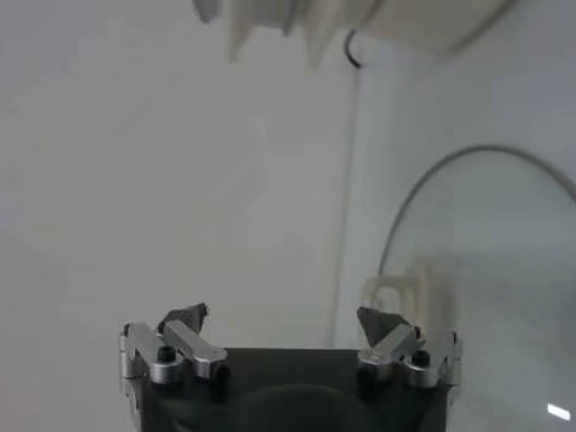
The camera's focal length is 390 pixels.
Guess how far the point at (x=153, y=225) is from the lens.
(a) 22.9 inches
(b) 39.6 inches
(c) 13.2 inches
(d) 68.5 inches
(a)
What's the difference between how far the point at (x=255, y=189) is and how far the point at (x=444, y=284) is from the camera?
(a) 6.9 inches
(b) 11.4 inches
(b)
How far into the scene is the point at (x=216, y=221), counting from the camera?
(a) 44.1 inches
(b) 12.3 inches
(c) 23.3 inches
(c)
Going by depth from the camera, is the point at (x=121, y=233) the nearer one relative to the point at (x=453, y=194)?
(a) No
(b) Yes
(a)
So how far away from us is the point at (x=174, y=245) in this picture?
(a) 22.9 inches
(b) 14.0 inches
(a)
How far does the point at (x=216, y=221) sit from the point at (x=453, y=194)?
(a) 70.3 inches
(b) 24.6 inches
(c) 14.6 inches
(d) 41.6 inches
(c)
